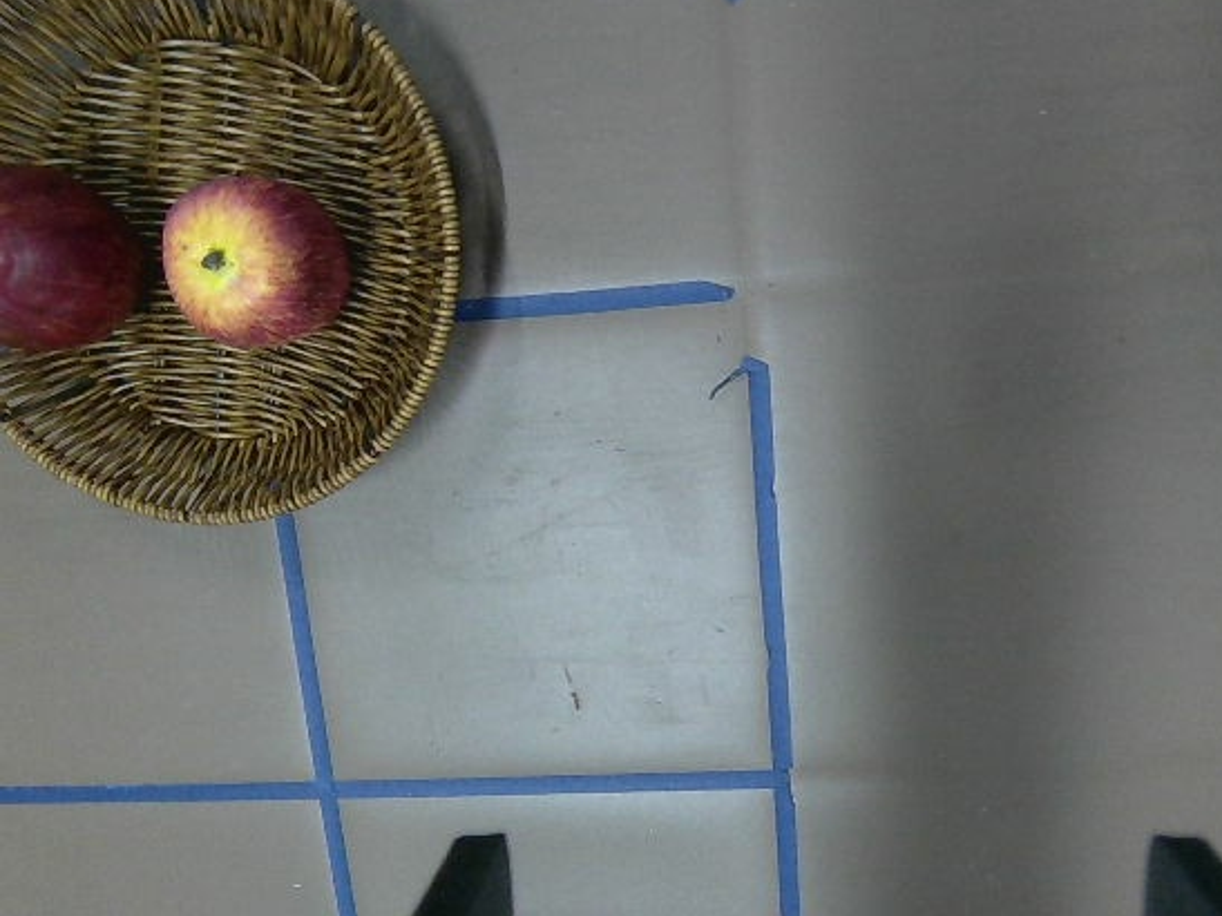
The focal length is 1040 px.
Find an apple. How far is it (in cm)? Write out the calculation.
Pixel: (255, 255)
Edges: (256, 177), (256, 347)
Apparent size = 347 - 177 = 170 px
Real size: about 6.8 cm
Distance = focal length * real size / apparent size = 1040 * 6.8 / 170 = 41.6 cm
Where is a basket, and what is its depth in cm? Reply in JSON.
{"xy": [146, 90], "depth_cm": 46.6}
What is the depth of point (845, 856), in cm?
51.6
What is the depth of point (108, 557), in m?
0.521
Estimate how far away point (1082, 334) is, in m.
0.453
